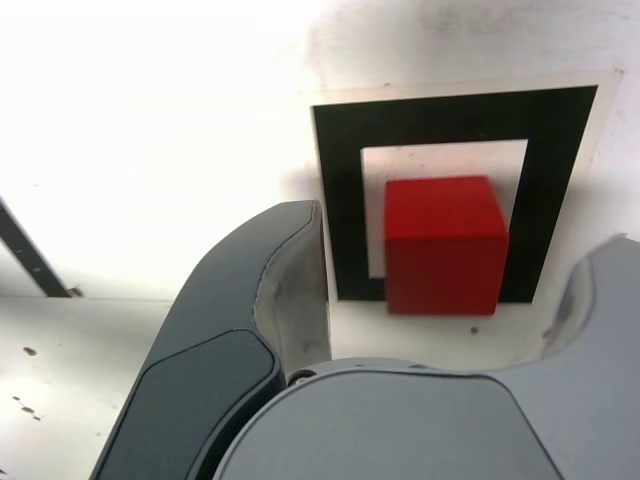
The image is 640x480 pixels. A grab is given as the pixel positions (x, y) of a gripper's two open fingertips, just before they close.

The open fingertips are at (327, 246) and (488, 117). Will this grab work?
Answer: No

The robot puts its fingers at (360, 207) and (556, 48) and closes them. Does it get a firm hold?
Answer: No

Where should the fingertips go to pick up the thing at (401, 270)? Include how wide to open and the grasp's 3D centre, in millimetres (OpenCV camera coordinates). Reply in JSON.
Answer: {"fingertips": [[358, 231], [516, 228]], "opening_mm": 63, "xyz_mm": [49, -4, 161]}

